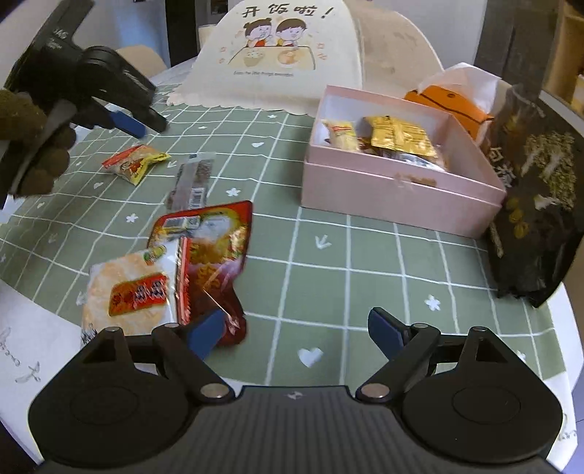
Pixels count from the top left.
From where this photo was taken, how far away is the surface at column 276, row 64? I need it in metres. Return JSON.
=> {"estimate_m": 0.39}
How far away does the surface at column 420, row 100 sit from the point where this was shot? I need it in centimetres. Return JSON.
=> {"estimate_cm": 35}
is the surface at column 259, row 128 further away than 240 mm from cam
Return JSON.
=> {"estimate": true}
